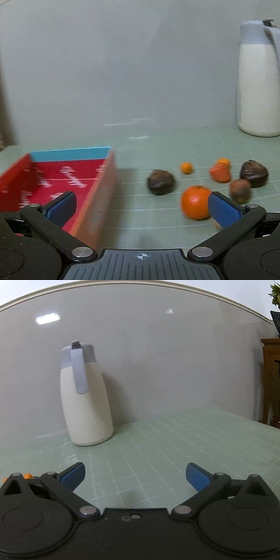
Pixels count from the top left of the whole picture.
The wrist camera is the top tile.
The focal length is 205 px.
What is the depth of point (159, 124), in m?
0.561
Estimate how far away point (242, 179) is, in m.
0.238
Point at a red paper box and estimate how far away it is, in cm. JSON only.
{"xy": [66, 182], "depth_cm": 33.1}
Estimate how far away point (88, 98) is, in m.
0.559
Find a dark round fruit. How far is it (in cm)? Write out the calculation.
Position in the image: (160, 181)
Edges: (146, 182), (175, 182)
Size in pixels = 175 - 146 = 29 px
True size ≈ 4.1 cm
Distance from the camera = focal length × true size / size in pixels = 205 × 4.1 / 29 = 29.0 cm
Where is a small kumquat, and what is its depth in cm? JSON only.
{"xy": [186, 167], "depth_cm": 31.6}
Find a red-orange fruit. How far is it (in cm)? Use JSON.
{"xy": [220, 174], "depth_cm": 28.3}
